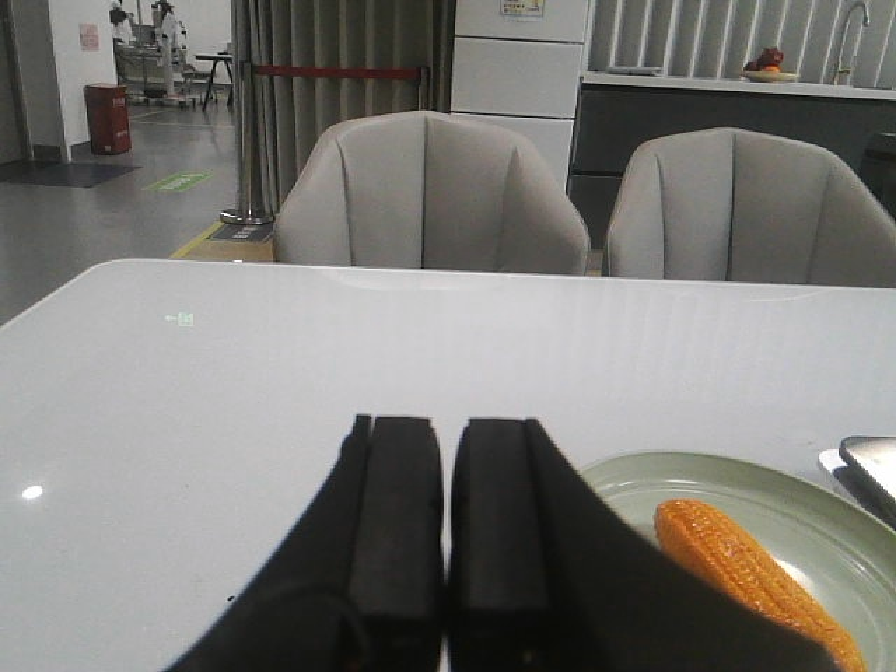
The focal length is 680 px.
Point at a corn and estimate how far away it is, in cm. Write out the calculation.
Pixel: (697, 535)
Edge pixels: (657, 509), (855, 641)
Apparent size = √((855 - 657)² + (641 - 509)²) = 238 px
Physical size ≈ 11.6 cm
Depth = focal length × physical size / apparent size = 680 × 11.6 / 238 = 33.1 cm
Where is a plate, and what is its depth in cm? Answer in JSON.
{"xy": [829, 545], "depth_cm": 39.4}
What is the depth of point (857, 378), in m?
0.641
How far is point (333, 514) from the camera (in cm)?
8.6
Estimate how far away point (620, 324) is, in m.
0.753
